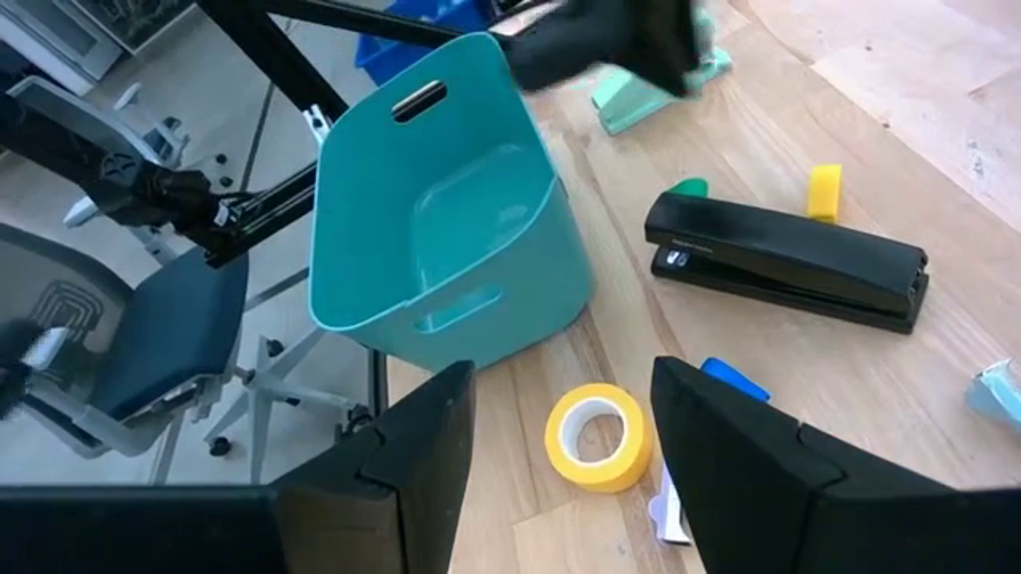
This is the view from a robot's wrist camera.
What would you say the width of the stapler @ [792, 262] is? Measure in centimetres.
About 5.6 centimetres
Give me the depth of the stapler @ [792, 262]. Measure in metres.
About 0.285 metres
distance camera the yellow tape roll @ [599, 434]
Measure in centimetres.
About 32.9 centimetres
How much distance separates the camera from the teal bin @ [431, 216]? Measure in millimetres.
About 544 millimetres
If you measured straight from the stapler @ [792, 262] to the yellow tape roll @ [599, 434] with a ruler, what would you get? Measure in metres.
About 0.153 metres
